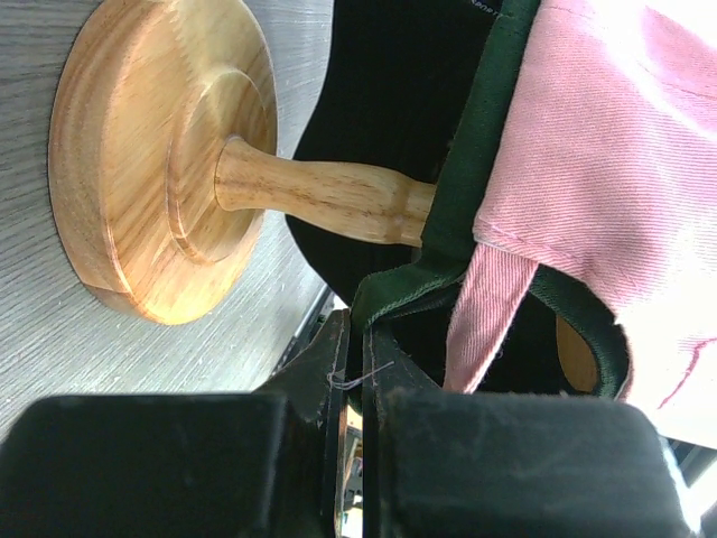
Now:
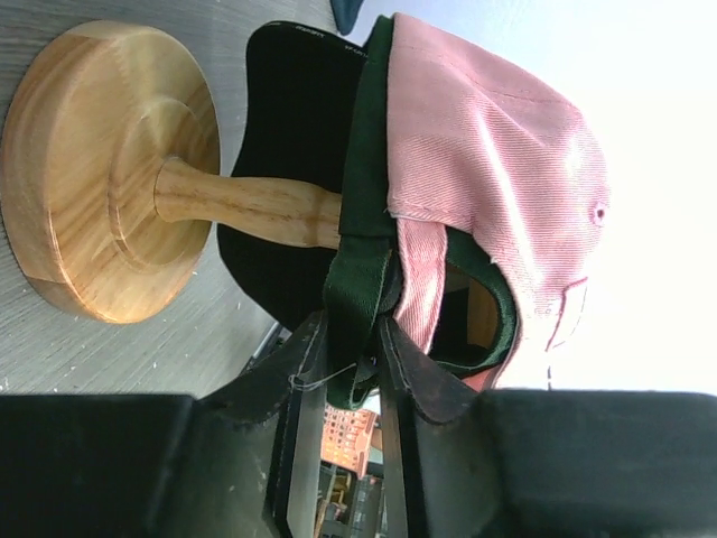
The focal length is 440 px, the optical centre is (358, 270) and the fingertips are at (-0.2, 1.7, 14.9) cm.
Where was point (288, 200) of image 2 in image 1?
[368, 192]
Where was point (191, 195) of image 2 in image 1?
[255, 183]
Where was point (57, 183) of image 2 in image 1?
[114, 184]
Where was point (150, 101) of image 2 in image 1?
[210, 74]
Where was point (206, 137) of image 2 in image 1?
[265, 108]
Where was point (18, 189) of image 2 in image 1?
[71, 193]
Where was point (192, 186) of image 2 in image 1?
[256, 173]
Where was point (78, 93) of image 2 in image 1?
[133, 74]
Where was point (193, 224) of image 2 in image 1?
[252, 210]
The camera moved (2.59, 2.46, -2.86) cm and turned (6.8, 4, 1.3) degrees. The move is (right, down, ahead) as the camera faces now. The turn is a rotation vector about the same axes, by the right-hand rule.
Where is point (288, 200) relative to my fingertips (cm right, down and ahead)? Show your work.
In image 1: (368, 192)
Lens distortion: small
Without the rotation = (368, 192) rotated by (-6.8, -4, -1.3) degrees = (336, 245)
Shift in x = 336 - 288 = 48 px
Pixels from centre = 336 - 358 = -22 px
Depth = (focal length * move right - pixels from centre * move ahead) / shift = (440 * 2.59 - (-22) * (-2.86)) / 48 = (1139.6 - 62.92) / 48 = 1076.68 / 48 = 22.4 cm
Right of the camera = (x - centre x) * depth / focal length = (288 - 358) * 22.4 / 440 = -3.6 cm
Down from the camera = (y - centre y) * depth / focal length = (200 - 270) * 22.4 / 440 = -3.6 cm
From the fingertips = (right, down, depth) - fingertips = (-3.6, -3.6, 22.4) - (-0.2, 1.7, 14.9) = (-3.4, -5.3, 7.5) cm
Between the fingers? no
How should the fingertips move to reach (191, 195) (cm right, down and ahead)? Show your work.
In image 1: (255, 183)
Lens distortion: small
Without the rotation = (255, 183) rotated by (-6.8, -4, -1.3) degrees = (223, 238)
Shift in y = 238 - 195 = 43 px
Pixels from centre = 238 - 270 = -32 px
Depth = (focal length * move down - pixels from centre * move ahead) / shift = (440 * 2.46 - (-32) * (-2.86)) / 43 = (1082.4 - 91.52) / 43 = 990.88 / 43 = 23.0 cm
Right of the camera = (x - centre x) * depth / focal length = (191 - 358) * 23.0 / 440 = -8.7 cm
Down from the camera = (y - centre y) * depth / focal length = (195 - 270) * 23.0 / 440 = -3.9 cm
From the fingertips = (right, down, depth) - fingertips = (-8.7, -3.9, 23.0) - (-0.2, 1.7, 14.9) = (-8.5, -5.6, 8.1) cm
Between the fingers? no
